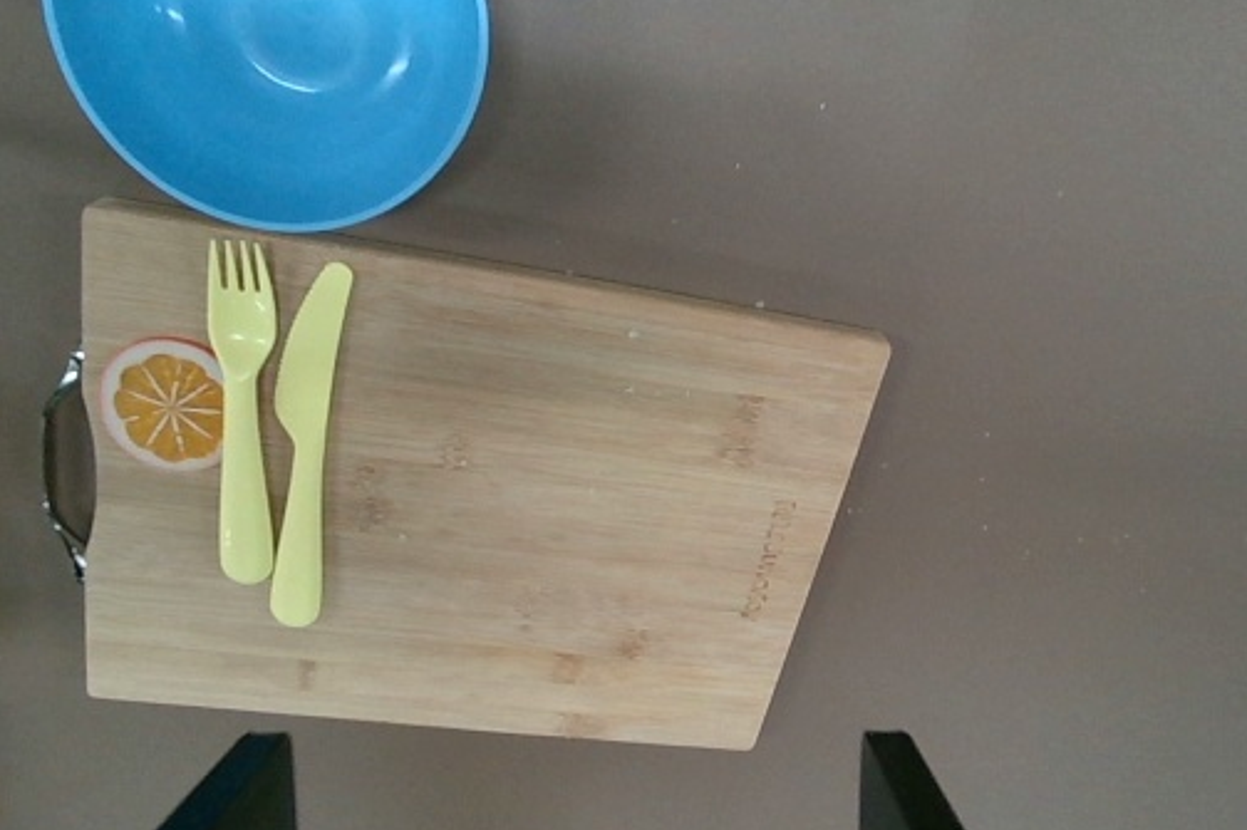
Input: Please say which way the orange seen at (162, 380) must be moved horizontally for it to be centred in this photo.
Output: right
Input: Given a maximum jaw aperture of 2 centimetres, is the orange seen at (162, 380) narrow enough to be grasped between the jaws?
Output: No
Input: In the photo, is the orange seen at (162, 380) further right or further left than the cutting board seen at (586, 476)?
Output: left
